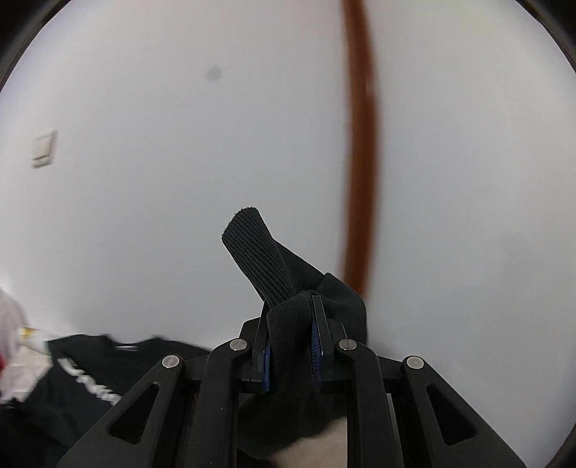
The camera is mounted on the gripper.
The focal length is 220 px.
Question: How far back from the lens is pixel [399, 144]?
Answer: 16.1 in

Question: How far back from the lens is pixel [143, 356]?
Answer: 13.6 in

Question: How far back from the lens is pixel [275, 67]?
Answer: 14.8 in

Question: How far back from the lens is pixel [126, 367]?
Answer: 12.3 in

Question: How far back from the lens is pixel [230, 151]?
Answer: 15.6 in

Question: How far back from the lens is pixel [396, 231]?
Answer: 17.3 in

